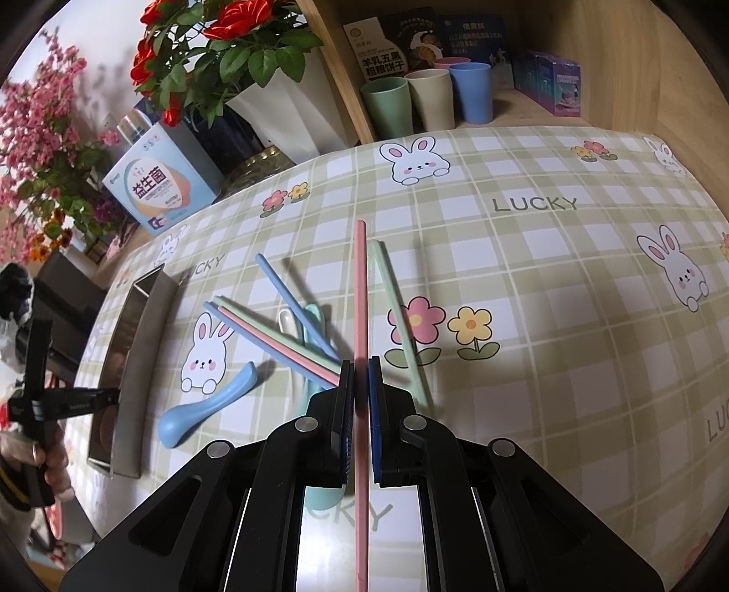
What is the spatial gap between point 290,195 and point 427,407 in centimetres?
32.0

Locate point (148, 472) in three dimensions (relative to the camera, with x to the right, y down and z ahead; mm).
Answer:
(-223, 180, 192)

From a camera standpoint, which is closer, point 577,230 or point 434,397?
point 434,397

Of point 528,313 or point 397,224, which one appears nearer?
point 528,313

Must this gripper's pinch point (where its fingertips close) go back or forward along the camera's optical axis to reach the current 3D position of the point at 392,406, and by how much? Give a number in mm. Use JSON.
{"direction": "back", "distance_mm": 43}

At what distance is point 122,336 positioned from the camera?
296 mm

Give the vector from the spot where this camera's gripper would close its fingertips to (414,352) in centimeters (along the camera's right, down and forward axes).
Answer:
(3.5, -0.3, 5.6)

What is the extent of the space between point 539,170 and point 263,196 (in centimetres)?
37.7

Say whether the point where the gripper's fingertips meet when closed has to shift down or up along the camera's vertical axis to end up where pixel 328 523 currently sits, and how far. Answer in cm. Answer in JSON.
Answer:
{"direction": "down", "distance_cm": 10.3}

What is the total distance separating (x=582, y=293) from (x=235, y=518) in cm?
23.2

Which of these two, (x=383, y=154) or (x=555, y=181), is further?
(x=383, y=154)

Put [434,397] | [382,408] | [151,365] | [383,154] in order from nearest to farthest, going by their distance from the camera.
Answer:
[382,408], [434,397], [151,365], [383,154]

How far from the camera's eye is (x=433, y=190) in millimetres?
270

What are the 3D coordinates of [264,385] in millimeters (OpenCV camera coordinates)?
(-76, 66, 209)

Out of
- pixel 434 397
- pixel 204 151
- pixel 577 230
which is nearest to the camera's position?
pixel 434 397

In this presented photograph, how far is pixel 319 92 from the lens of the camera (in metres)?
0.310

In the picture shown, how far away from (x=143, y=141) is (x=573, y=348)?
2.381 feet

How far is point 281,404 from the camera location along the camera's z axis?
19.5 centimetres

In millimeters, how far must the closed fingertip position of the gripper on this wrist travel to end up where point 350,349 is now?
74

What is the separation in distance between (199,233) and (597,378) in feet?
1.747

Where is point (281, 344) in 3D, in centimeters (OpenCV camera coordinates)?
(-6.0, 3.2, 20.7)

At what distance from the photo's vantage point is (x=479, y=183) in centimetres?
25.5

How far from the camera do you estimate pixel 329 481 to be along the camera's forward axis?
62mm

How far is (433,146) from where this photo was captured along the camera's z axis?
0.309 metres

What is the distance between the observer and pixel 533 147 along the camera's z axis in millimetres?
265

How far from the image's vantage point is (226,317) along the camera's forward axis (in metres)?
0.255

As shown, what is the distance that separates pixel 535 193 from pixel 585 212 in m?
0.056
